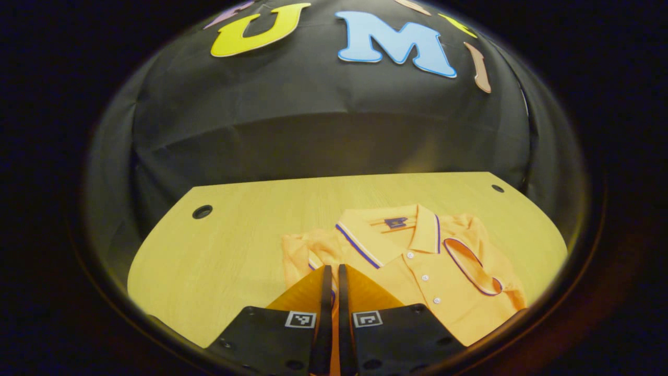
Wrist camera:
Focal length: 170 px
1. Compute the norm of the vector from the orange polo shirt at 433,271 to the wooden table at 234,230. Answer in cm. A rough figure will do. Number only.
32
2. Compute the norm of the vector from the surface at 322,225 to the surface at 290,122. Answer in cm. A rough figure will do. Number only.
30
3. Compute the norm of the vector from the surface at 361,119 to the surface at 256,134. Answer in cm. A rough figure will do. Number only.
28
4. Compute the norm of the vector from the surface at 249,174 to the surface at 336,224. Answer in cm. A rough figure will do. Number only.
34
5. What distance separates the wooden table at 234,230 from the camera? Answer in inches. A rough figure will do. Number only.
10
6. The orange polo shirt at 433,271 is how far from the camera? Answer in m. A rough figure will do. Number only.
0.15
